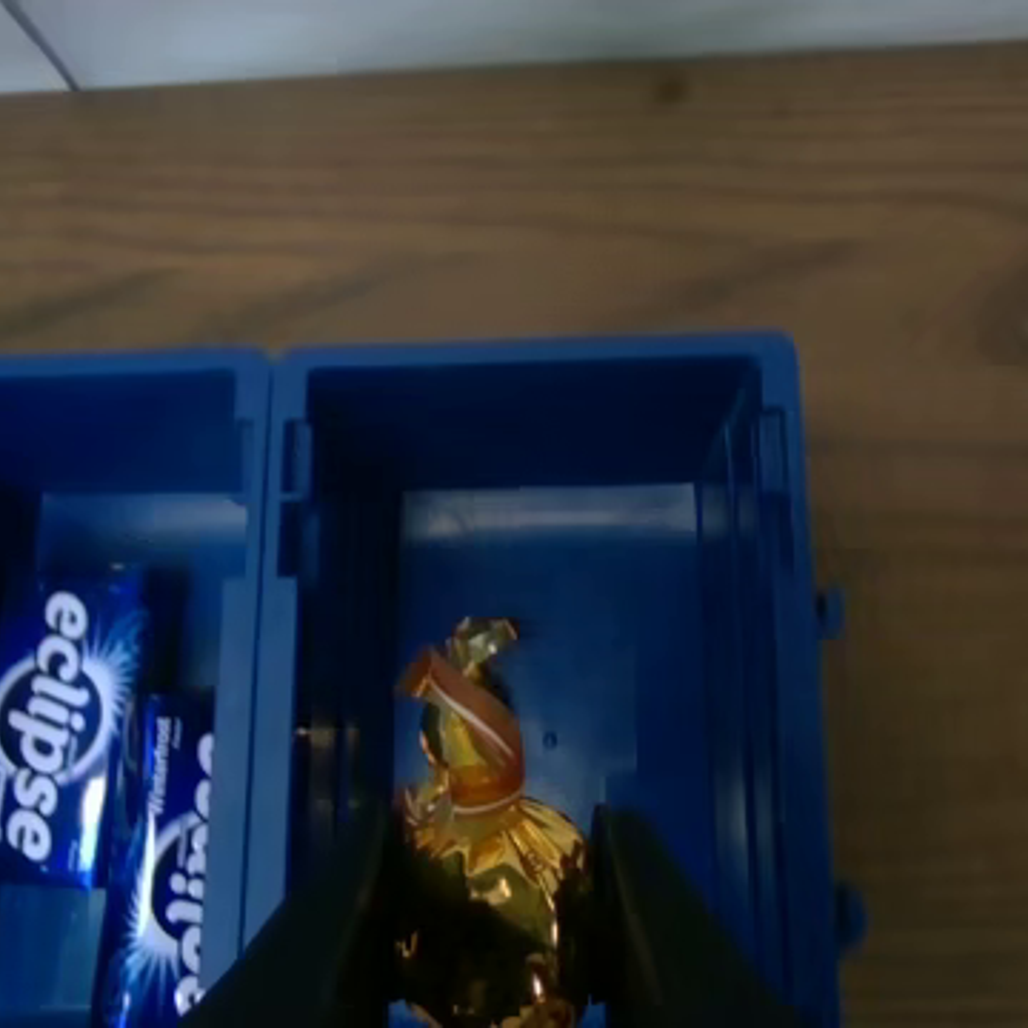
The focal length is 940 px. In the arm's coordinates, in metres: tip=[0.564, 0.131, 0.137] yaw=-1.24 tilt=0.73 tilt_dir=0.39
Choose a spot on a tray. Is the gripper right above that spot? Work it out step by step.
Tray: pixel (521, 386)
Where the gripper would land: (550, 773)
Error right in the image ≈ -0.006 m
Error up in the image ≈ 0.079 m
Image right, in the arm's axes = (cos(yaw), sin(yaw)) = (cos(-1.24), sin(-1.24)) = (0.325, -0.946)
Image up, in the arm's axes = (-sin(yaw), cos(yaw)) = (0.946, 0.325)
Move = error right × image right + error up × image up = -0.006 × (0.325, -0.946) + 0.079 × (0.946, 0.325) = (0.073, 0.031) m
Target = tip + move = (0.564, 0.131) + (0.073, 0.031) = (0.637, 0.162) m
Length of the move = √(0.073² + 0.031²) = 0.079 m
Lined up (within 0.02 m)? 0.079 ≥ 0.02, so no
